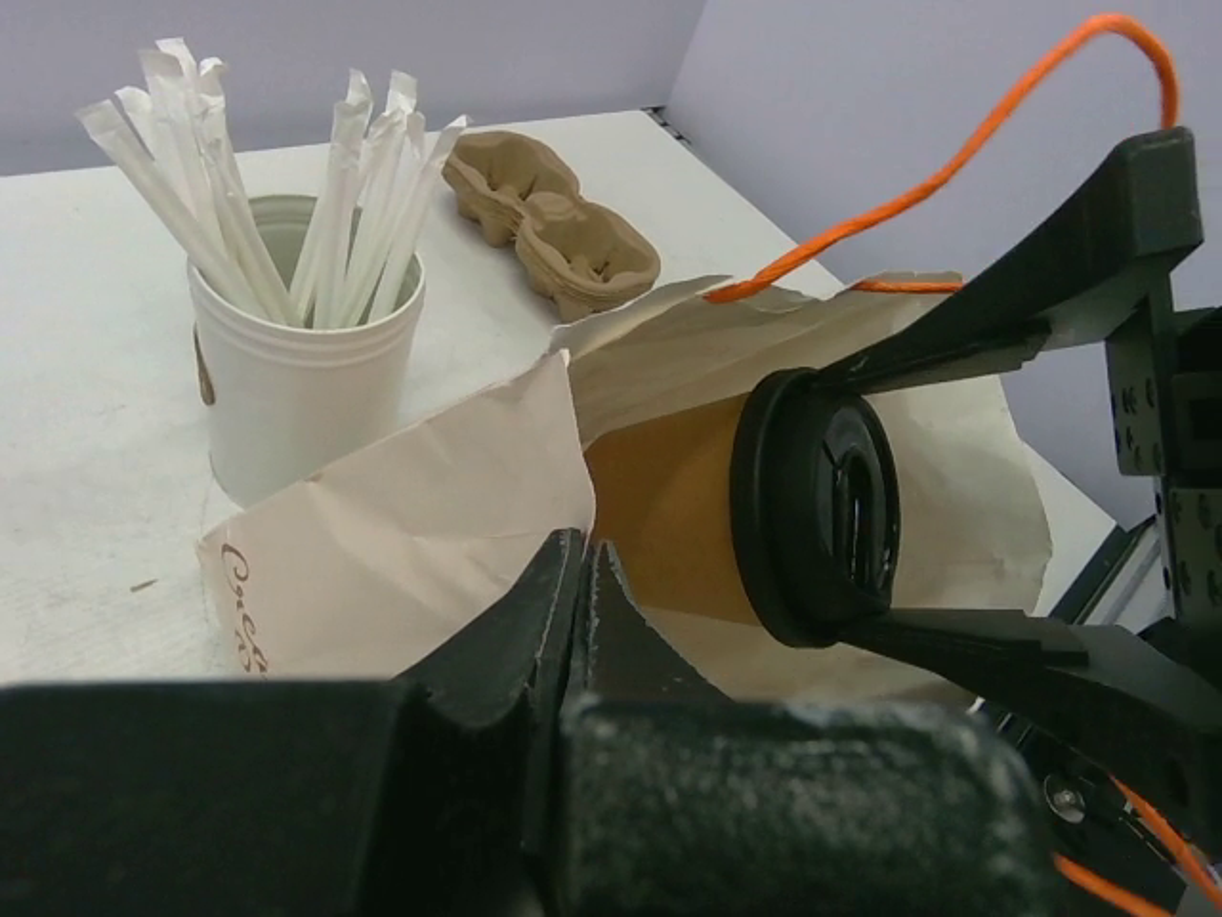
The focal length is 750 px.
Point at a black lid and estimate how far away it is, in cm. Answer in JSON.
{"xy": [812, 467], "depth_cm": 21.3}
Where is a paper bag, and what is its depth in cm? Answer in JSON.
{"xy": [354, 572], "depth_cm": 19.8}
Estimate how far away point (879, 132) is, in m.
0.769
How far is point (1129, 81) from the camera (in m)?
0.606
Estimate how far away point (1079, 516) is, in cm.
69.0
